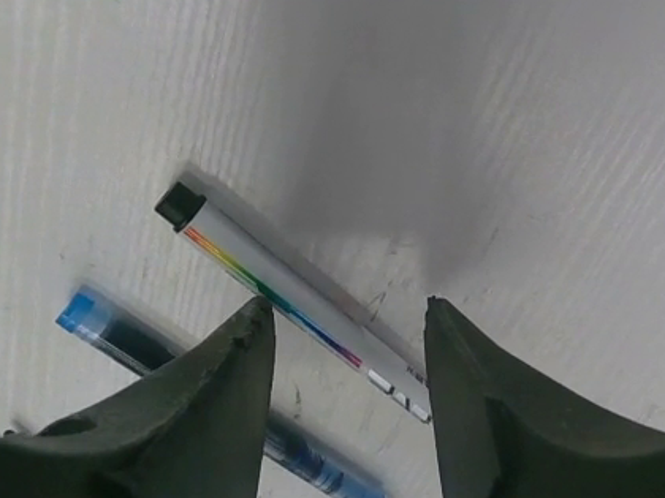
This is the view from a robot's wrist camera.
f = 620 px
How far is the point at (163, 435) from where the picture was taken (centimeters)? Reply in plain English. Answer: Along the camera's viewing axis, the point at (163, 435) is 6.8 cm out.
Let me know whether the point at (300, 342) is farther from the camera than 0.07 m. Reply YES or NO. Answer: YES
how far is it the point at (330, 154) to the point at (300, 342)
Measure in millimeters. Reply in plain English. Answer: Going straight from the point at (330, 154) to the point at (300, 342) covers 56 mm.
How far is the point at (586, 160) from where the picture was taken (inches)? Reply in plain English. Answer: In camera coordinates, the point at (586, 160) has a depth of 5.4 in.
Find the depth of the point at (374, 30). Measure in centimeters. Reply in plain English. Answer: The distance between the lens and the point at (374, 30) is 12.7 cm.
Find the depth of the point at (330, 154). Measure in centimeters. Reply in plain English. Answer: The point at (330, 154) appears at a camera distance of 14.1 cm.
